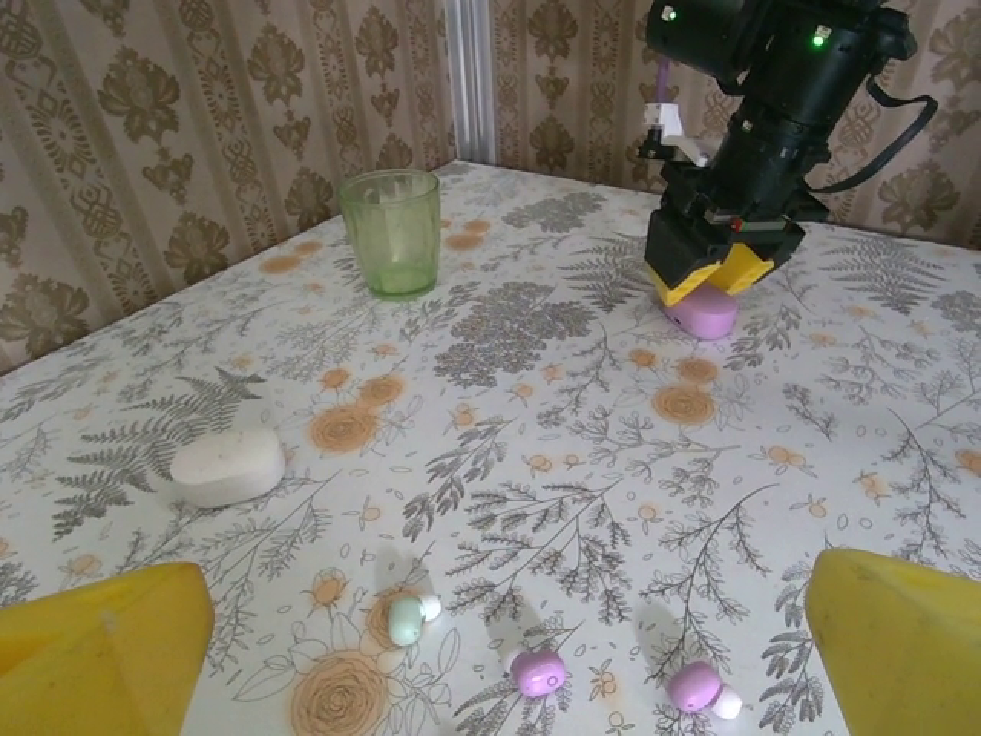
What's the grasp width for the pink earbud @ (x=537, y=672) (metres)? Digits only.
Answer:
0.022
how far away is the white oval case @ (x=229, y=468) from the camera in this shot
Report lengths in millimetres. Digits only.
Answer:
324
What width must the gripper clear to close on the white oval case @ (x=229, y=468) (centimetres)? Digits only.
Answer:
4.1
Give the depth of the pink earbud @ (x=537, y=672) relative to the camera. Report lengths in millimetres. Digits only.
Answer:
238
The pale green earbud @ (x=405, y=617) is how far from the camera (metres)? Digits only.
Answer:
0.262
